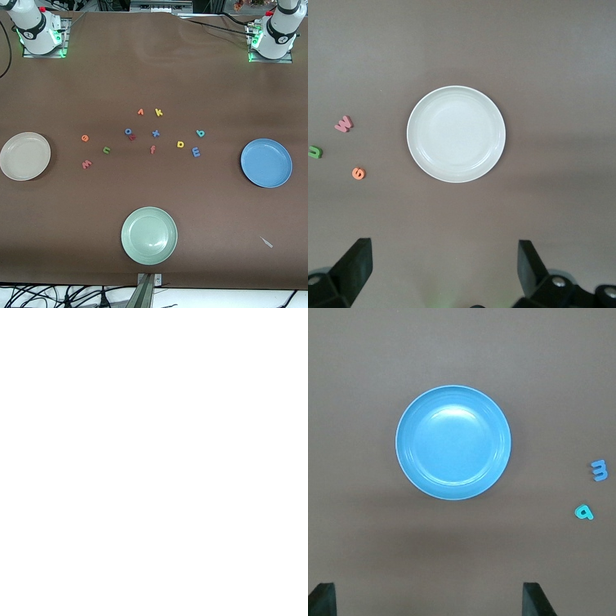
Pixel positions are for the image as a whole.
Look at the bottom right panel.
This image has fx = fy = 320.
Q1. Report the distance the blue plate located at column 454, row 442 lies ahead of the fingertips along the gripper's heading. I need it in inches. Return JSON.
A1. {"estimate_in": 16.0}

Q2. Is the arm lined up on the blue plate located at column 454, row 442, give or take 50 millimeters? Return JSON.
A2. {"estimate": false}

